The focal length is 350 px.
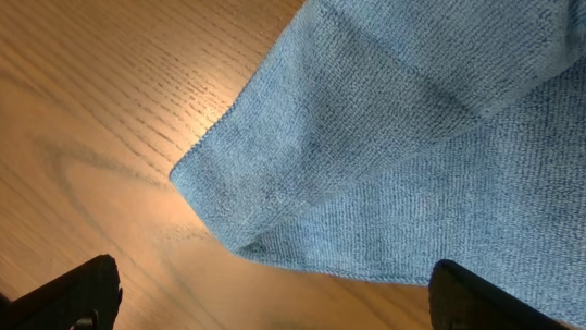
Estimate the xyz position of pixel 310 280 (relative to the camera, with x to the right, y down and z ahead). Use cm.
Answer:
(1.0, 6.8, 21.0)

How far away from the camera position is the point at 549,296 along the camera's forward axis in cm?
17.5

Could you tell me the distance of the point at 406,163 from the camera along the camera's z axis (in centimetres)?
16.8

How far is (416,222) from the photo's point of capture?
17.8 centimetres

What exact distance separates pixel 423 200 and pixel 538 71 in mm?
71

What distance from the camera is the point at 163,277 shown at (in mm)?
237

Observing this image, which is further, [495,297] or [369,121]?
[369,121]

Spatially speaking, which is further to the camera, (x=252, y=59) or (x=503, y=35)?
(x=252, y=59)

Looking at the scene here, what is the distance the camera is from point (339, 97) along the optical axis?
0.508 ft

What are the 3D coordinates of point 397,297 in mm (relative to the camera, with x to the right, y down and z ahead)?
(57, 73, 200)

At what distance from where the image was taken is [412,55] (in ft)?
0.469

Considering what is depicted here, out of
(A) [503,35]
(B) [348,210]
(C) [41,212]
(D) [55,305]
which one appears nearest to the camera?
(D) [55,305]

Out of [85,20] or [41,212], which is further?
[41,212]

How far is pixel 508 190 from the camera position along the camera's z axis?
16.3 cm

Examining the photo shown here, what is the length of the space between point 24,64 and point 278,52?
0.173m

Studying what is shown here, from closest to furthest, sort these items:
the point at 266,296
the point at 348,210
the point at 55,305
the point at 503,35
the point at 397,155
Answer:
the point at 55,305
the point at 503,35
the point at 397,155
the point at 348,210
the point at 266,296

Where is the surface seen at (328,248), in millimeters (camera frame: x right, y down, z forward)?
(19, 45, 194)

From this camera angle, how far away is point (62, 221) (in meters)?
0.246

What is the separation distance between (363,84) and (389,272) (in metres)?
0.102

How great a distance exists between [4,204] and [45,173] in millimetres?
56

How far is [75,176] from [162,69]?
0.345 feet

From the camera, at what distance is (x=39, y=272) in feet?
0.883

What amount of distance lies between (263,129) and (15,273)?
0.261 meters
